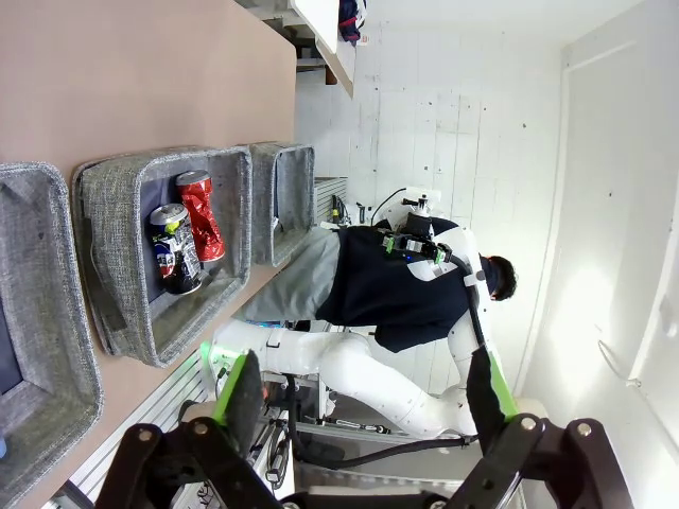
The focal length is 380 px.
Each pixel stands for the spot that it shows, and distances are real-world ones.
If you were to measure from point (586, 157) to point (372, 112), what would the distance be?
6.272 feet

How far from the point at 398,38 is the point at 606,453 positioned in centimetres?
370.6

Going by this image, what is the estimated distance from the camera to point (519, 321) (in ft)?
11.45

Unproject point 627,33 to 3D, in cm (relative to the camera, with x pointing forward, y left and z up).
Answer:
(173.0, -191.0, 152.2)

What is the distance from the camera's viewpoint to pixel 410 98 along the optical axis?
324.8cm

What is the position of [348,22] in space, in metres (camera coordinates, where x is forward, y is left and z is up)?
(2.001, -0.032, 1.416)

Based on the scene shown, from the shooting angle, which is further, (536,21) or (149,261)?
(536,21)

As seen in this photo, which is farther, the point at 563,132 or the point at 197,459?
the point at 563,132

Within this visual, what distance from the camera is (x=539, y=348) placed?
10.808 ft

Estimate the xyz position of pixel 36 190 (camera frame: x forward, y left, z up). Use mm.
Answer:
(230, 240, 55)

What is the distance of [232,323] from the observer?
96.1cm

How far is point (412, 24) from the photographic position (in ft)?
10.03

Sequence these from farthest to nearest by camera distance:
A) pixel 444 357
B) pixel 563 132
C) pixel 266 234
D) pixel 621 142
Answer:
1. pixel 444 357
2. pixel 563 132
3. pixel 621 142
4. pixel 266 234

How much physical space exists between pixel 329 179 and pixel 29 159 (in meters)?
2.27

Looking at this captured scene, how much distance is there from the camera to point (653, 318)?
160.9 cm

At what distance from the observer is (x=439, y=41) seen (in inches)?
120.17

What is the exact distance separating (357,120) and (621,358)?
9.480 ft

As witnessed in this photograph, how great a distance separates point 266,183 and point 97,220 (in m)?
0.37

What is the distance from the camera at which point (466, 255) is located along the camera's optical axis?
78.5 centimetres

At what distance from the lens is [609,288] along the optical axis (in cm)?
215.4

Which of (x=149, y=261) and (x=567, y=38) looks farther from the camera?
(x=567, y=38)

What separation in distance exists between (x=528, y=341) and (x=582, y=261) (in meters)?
1.22

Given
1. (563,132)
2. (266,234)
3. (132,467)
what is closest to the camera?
(132,467)
